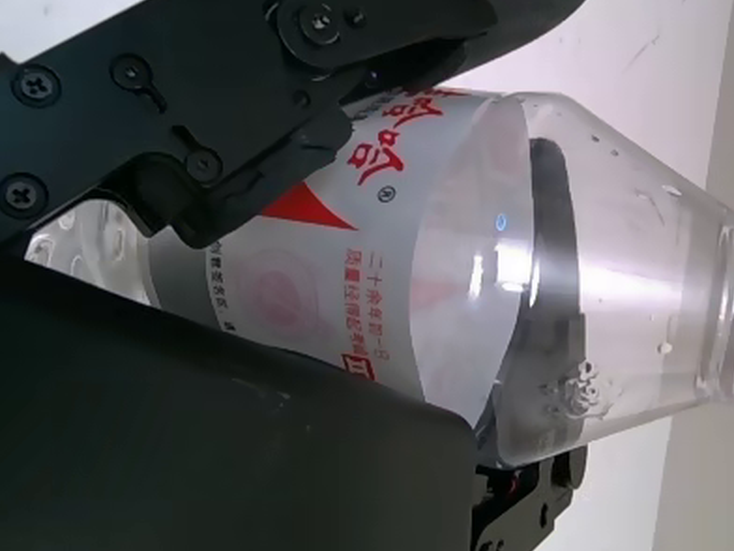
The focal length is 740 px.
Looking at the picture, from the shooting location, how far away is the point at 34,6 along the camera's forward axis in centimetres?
20.2

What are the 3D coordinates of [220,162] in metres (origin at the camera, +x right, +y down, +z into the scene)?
(-0.016, -0.012, 0.081)

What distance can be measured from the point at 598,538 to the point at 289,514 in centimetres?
52.7

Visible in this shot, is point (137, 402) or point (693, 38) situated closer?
point (137, 402)

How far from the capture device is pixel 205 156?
0.264ft

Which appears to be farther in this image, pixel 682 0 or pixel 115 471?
pixel 682 0

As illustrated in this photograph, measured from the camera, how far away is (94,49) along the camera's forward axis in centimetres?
7.5

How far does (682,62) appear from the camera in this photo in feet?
2.221

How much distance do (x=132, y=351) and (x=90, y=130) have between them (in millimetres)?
26

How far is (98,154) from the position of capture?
0.075 m

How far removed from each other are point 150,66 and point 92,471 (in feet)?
0.136

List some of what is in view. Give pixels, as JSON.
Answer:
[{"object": "bottle", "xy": [600, 289]}]

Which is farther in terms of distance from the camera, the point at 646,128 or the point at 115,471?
the point at 646,128

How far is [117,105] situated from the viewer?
0.076 metres

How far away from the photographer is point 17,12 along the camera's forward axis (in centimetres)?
19.8

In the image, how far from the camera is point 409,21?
0.089m

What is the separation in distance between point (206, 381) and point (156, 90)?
3.2 cm

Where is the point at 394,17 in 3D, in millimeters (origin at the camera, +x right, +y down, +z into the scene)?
(3, -31, 88)
